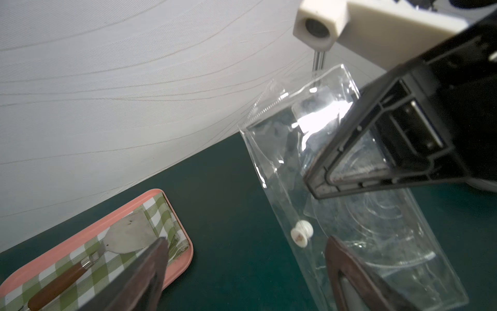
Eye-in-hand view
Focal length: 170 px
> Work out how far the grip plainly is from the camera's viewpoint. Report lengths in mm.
about 280 mm
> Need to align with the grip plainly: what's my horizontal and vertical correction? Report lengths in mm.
left 329 mm, then down 238 mm
